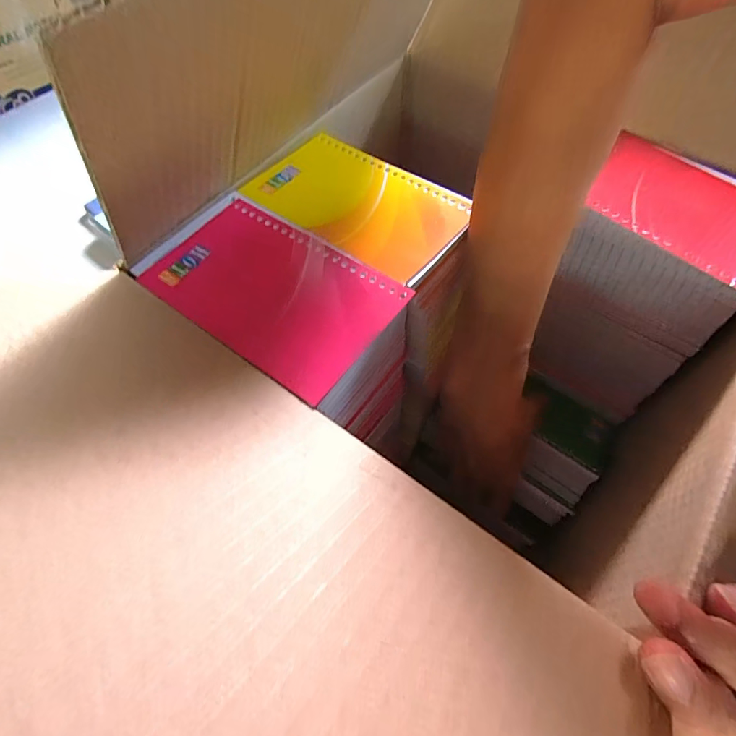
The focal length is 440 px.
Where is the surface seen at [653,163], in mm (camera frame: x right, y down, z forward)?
(179, -128, 273)

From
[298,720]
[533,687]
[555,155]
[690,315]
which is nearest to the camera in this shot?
[298,720]

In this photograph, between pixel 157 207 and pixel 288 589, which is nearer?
pixel 288 589

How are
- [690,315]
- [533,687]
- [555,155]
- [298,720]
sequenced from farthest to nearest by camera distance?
[690,315]
[555,155]
[533,687]
[298,720]

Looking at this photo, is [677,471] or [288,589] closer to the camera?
[288,589]

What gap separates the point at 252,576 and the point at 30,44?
1193 millimetres

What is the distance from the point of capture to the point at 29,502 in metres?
0.121

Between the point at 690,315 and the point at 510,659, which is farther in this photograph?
the point at 690,315

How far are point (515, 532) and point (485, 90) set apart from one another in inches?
14.63

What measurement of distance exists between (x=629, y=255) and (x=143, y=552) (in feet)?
0.930

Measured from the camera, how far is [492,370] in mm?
262

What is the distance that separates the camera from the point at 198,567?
12.1 centimetres

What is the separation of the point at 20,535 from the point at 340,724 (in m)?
0.093

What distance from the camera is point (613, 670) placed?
134mm

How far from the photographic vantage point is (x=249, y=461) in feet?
0.517

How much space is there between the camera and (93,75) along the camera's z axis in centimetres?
13.3

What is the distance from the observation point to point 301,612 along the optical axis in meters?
0.120

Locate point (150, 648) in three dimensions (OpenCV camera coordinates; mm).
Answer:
(-51, 66, 102)

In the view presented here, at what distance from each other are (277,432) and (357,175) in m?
0.188

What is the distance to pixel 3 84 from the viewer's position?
871 millimetres

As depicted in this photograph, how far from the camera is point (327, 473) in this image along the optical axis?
0.537 feet

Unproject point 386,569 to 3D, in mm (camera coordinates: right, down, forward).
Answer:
(6, 64, 139)

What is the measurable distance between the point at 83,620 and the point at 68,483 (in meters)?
0.043
